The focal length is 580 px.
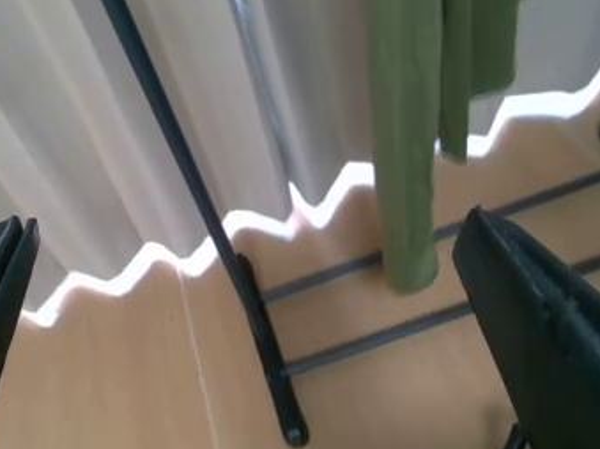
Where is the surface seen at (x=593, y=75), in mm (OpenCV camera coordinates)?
(511, -263, 1123)

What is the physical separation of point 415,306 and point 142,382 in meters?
0.473

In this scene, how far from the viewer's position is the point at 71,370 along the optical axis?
982mm

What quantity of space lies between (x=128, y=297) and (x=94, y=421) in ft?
0.796

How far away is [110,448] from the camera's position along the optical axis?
88.5 centimetres

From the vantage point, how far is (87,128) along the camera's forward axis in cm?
81.9

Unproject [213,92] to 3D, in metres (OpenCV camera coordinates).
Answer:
(-0.133, -0.199, 0.861)

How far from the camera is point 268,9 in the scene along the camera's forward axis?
2.539ft

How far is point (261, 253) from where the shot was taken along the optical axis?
1064 mm

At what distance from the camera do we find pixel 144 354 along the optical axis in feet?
3.205

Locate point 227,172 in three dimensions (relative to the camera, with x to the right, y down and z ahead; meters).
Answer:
(-0.129, -0.092, 0.992)

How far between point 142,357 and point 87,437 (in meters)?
0.163

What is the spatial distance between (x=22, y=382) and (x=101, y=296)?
0.221 metres

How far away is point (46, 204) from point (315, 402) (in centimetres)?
54.4

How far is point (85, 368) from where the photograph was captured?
3.212 ft

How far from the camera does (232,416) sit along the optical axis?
0.886m

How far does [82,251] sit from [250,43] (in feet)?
1.610

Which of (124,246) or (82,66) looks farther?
(124,246)

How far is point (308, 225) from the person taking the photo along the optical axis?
1.085 meters
